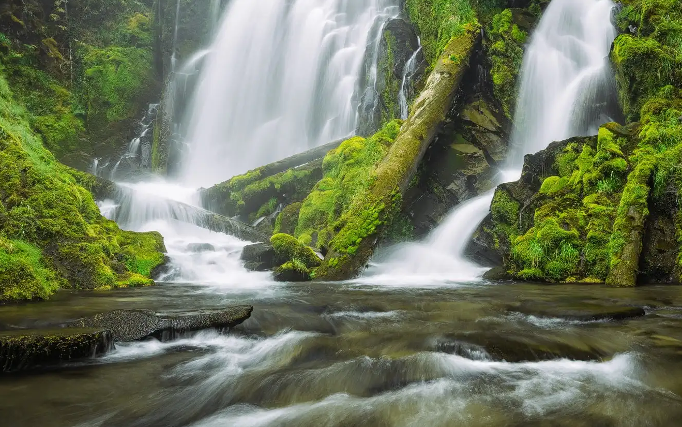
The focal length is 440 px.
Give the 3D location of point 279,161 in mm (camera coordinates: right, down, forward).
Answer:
(-2019, -1807, 14929)

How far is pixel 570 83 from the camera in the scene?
10.8 m

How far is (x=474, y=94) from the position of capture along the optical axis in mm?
11945

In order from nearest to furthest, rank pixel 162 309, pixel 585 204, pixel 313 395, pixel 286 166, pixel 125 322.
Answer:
pixel 313 395
pixel 125 322
pixel 162 309
pixel 585 204
pixel 286 166

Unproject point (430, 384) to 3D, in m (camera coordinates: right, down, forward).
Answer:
(0.70, 1.29, 3.39)

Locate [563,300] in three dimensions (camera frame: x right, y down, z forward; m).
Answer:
(2.80, 1.08, 5.39)

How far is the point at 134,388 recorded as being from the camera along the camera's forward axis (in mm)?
3519

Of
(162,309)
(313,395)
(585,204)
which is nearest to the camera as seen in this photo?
(313,395)

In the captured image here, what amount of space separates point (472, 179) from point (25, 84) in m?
19.1

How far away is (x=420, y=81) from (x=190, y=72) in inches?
554

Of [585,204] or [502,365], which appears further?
[585,204]

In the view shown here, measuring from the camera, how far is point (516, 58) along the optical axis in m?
11.8

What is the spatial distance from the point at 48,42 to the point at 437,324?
23.0 m

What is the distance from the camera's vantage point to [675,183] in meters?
6.35

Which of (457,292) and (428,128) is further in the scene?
(428,128)

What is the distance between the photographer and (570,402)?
2.93 metres

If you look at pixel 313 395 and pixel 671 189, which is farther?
pixel 671 189

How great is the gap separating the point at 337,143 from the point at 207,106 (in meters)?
9.61

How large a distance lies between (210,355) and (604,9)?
42.2 feet

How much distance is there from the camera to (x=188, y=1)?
75.1ft

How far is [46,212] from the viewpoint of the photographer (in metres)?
7.20

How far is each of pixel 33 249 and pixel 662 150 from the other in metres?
9.93

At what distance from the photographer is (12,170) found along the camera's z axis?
289 inches
